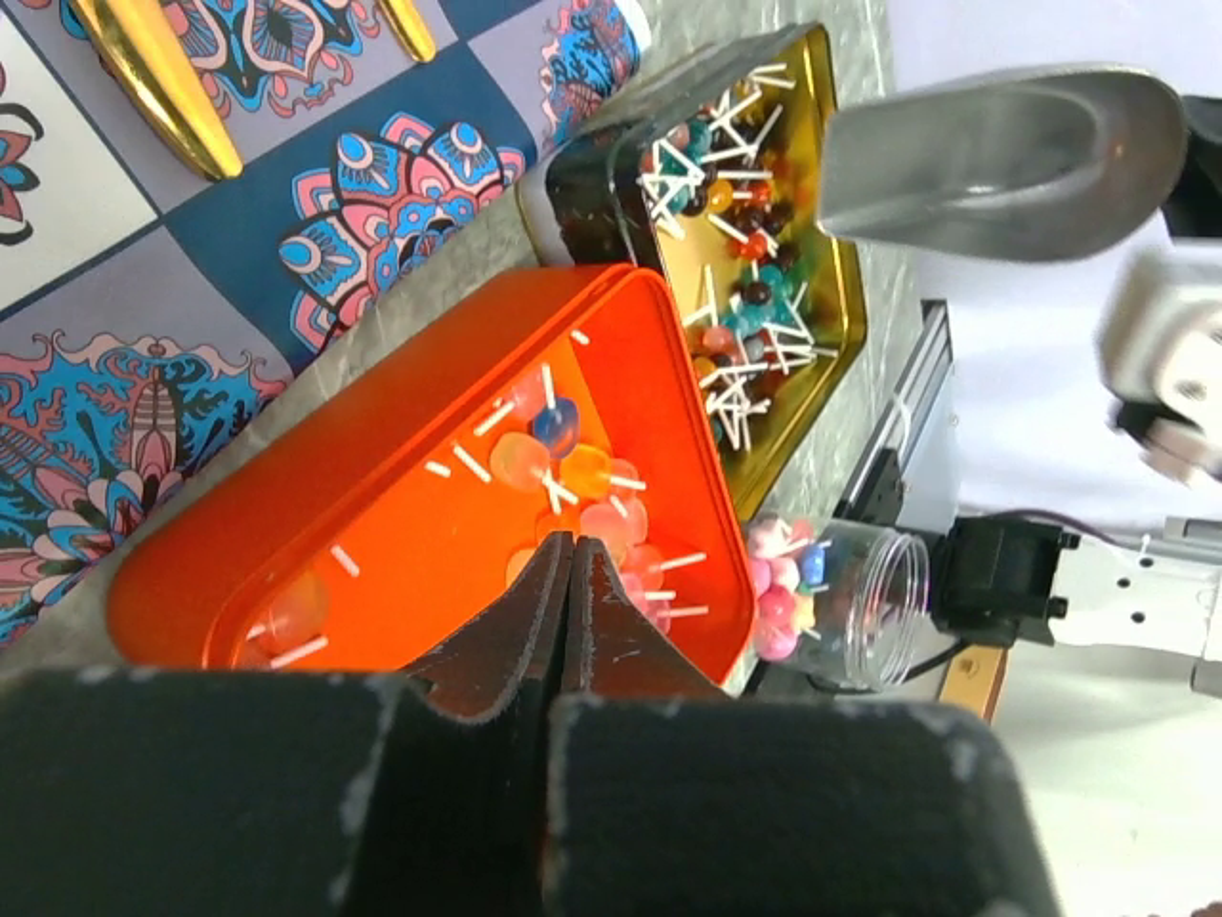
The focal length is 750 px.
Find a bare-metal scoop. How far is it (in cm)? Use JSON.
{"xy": [1041, 163], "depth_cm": 31.5}
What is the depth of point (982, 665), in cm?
93.4
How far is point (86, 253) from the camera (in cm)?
16.8
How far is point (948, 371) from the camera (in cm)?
76.7
